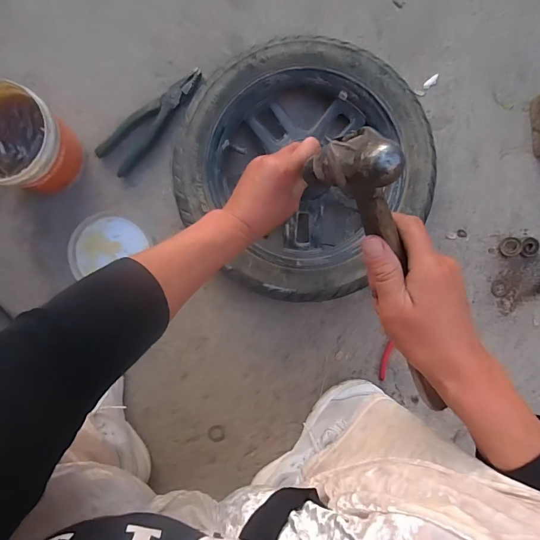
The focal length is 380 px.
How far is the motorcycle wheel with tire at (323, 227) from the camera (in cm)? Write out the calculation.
Opposite edges: (303, 36), (303, 301)
Real span ≈ 37.4 cm
Apparent span = 301 - 36 = 265 px
Distance from the camera = focal length * real span / apparent span = 380 * 37.4 / 265 = 53.6 cm
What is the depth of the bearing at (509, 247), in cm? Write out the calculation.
Opposite edges: (497, 247), (521, 247)
Real span ≈ 3.6 cm
Apparent span = 521 - 497 = 24 px
Distance from the camera = focal length * real span / apparent span = 380 * 3.6 / 24 = 57.0 cm
